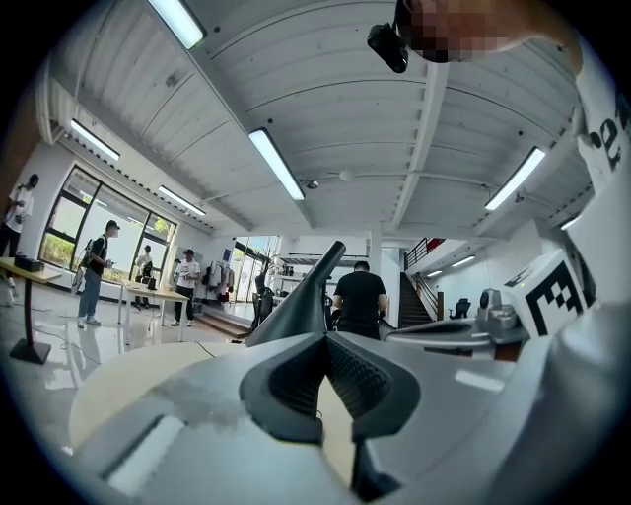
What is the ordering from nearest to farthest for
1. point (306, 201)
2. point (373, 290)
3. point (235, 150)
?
point (373, 290) → point (235, 150) → point (306, 201)

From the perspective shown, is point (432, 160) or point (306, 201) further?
point (306, 201)

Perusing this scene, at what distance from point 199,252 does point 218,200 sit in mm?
1779

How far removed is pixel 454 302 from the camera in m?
3.436

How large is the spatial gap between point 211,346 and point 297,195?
1.730m

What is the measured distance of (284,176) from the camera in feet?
4.817

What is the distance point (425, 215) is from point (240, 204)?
3382mm

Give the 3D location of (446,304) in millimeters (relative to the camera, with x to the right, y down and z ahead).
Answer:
(4076, 1536, 3748)

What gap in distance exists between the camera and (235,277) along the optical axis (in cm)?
426.6

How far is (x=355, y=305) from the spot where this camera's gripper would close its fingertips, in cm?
120.6

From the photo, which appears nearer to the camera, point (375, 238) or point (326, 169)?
point (326, 169)

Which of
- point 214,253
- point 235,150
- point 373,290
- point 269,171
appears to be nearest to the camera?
point 373,290

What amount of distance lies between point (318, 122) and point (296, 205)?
1243 mm

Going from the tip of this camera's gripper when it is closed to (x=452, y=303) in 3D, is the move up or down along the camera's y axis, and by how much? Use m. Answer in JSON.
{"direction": "down", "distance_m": 1.387}

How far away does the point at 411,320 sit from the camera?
3.595 meters

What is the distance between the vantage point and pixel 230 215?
276.2 cm

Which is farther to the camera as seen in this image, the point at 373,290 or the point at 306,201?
the point at 306,201

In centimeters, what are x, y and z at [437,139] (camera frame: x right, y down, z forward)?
(116.4, -113.7, 99.1)

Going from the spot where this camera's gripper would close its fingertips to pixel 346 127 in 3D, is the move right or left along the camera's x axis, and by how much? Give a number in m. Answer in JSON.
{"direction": "right", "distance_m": 0.263}

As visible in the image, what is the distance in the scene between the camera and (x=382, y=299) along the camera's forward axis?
4.006 feet

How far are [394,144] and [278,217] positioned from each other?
7.798ft

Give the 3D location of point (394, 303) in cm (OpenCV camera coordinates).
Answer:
(211.8, 130.2, 373.1)

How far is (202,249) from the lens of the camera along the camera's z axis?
3.406m

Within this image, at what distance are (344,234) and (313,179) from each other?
1.338 metres

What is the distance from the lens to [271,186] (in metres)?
2.069

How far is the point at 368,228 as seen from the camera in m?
2.670

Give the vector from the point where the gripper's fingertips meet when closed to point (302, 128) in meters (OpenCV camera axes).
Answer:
(-0.159, -1.293, 1.075)
